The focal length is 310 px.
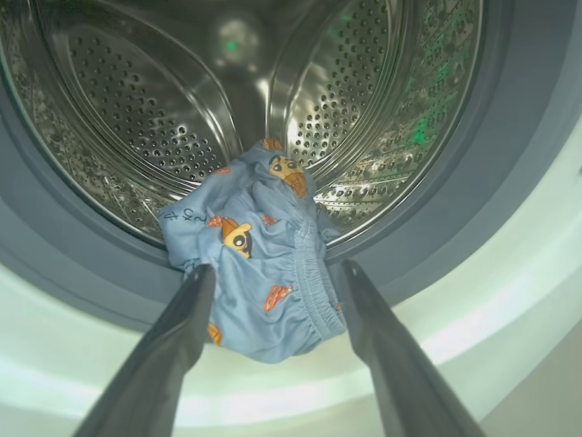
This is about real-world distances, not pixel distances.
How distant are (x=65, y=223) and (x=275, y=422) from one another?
0.678 feet

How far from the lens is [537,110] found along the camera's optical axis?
14.6cm

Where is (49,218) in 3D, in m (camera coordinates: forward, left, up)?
(0.165, 0.134, 0.000)

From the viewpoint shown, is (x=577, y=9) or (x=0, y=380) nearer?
(x=577, y=9)

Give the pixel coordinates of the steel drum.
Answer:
(134, 120)

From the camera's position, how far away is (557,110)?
143 mm

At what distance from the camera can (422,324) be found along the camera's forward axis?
23.2 cm

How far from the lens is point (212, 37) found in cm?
36.2

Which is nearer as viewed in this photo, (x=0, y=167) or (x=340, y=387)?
(x=0, y=167)

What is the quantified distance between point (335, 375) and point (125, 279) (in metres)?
0.172

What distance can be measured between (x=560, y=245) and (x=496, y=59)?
131 mm

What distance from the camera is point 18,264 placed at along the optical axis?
0.139 m

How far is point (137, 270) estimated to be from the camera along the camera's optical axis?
8.00 inches

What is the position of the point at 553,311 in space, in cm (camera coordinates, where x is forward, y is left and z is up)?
(22.9, -19.9, -7.0)

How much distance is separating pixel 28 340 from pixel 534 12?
0.306 metres

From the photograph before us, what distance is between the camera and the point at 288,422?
0.798 feet

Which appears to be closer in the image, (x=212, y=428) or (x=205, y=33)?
(x=212, y=428)

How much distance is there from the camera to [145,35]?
345 mm
